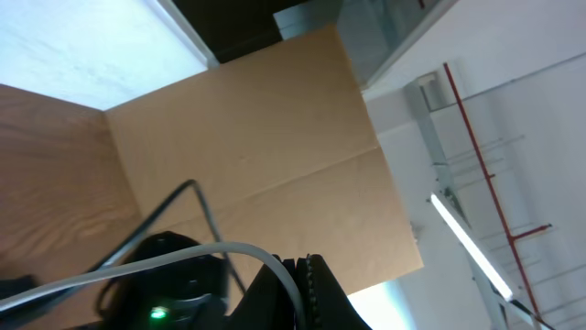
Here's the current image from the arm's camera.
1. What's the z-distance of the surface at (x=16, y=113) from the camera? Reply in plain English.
The surface at (x=16, y=113) sits about 24 inches away.
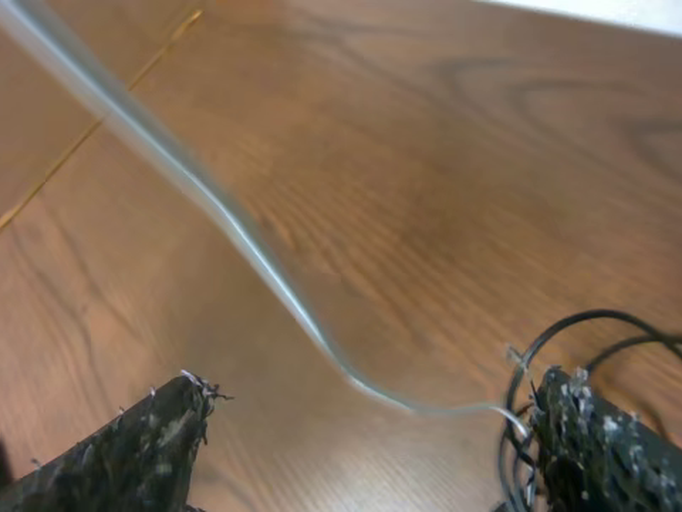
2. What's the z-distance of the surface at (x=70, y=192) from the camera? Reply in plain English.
The surface at (x=70, y=192) sits about 28 inches away.
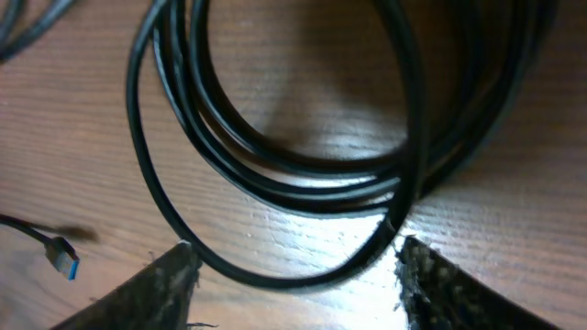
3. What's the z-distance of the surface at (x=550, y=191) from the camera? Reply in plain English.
The surface at (x=550, y=191) sits about 4 inches away.
